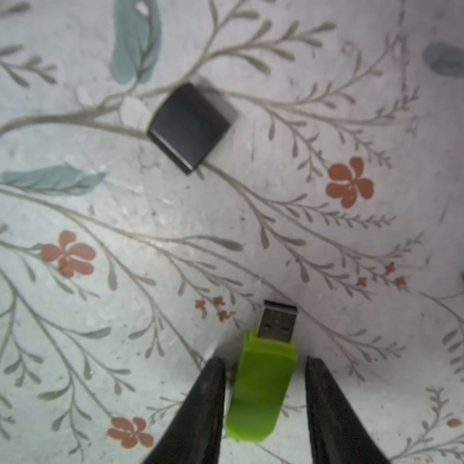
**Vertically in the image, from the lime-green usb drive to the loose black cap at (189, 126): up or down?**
Up.

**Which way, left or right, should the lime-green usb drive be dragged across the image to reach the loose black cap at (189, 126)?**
Left.

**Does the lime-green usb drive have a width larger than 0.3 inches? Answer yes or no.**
Yes.

